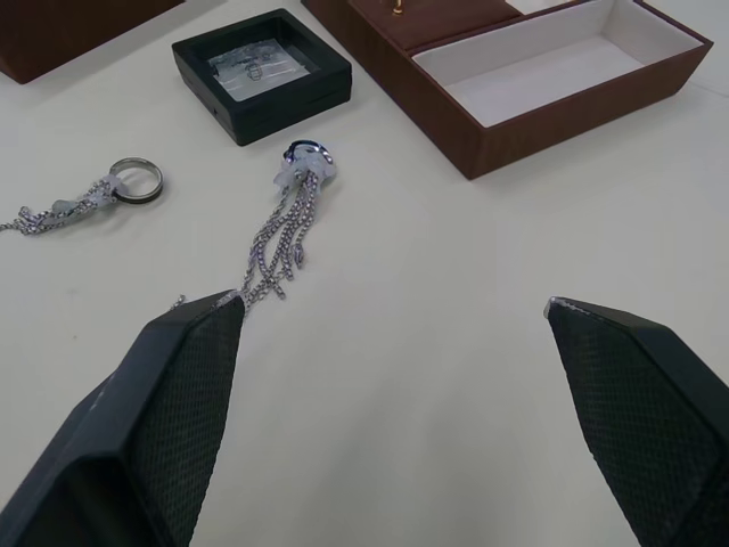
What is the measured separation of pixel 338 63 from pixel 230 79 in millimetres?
58

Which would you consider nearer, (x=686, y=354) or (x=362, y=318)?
(x=686, y=354)

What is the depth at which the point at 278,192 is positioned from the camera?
19.8 centimetres

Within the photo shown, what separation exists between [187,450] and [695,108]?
11.60 inches

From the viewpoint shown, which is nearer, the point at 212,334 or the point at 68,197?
the point at 212,334

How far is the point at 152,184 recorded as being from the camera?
0.644ft

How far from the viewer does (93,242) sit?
0.180 metres

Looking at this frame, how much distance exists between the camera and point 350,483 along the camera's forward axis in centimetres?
13.1

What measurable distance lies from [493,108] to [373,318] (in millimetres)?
141

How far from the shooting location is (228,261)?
0.177 meters

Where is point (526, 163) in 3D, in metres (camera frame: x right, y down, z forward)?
(0.079, -0.053, 0.211)

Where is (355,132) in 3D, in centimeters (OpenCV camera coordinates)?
(-0.4, -7.1, 22.0)

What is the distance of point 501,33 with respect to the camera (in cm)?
23.2

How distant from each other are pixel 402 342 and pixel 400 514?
5.4 centimetres

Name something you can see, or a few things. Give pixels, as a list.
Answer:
- tasselled chain (284,233)

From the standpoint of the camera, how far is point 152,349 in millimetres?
68

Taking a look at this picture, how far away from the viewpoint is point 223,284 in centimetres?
17.1

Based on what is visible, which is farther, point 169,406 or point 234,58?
point 234,58
